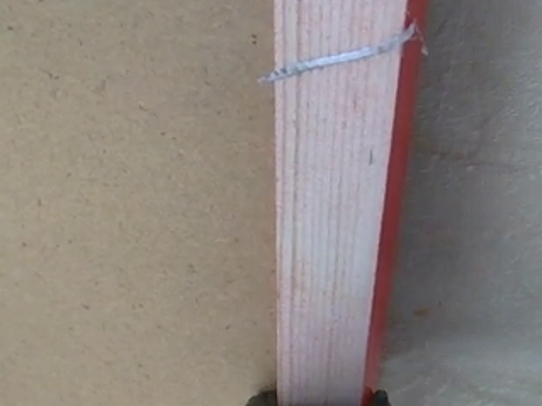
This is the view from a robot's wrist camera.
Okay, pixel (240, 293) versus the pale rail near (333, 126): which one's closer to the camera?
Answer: The pale rail near (333, 126)
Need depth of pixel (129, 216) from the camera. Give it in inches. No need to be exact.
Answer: 6 in
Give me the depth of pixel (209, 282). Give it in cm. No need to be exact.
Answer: 15 cm
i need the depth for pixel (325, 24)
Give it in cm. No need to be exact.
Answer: 10 cm
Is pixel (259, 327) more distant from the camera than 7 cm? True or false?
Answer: True
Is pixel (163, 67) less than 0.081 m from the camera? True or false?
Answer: False
